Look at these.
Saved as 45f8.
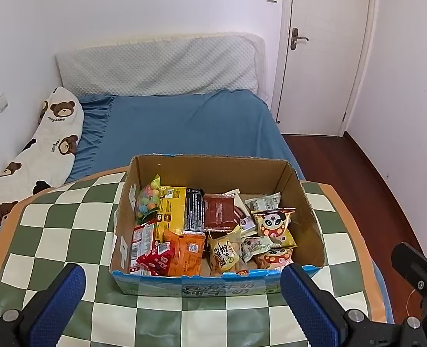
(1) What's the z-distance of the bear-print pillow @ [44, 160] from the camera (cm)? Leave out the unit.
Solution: 102.3
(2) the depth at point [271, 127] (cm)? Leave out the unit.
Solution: 142.1
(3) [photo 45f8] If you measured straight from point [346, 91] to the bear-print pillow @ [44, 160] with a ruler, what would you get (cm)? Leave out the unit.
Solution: 254.0
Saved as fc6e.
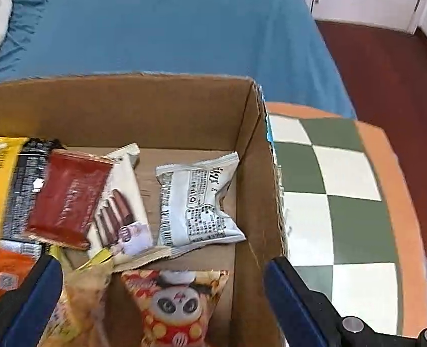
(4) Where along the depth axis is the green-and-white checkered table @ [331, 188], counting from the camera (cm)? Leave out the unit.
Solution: 32.3
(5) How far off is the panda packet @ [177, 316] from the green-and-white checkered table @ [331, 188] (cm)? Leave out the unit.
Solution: 21.1
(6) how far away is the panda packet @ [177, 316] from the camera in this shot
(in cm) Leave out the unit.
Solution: 21.2
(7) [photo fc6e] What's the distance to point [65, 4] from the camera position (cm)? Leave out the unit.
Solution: 105.4
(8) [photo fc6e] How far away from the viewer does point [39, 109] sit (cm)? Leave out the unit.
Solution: 25.3
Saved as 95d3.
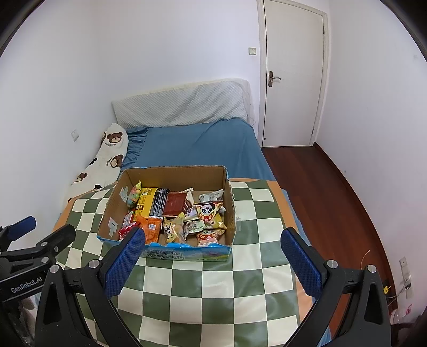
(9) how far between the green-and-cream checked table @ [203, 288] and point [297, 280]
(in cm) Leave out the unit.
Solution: 24.5
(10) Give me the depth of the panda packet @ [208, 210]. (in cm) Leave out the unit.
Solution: 43.4
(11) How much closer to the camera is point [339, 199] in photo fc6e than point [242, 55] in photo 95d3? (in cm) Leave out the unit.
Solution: 104.0
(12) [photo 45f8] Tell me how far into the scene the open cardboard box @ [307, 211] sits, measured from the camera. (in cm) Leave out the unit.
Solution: 43.2
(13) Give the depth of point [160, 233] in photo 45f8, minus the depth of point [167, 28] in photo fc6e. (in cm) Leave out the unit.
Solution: -52.2
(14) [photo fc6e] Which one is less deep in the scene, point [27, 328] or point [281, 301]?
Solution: point [27, 328]
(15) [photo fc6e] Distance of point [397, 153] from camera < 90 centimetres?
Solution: No
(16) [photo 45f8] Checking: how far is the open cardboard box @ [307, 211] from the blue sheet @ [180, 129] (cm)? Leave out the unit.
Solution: 106.7
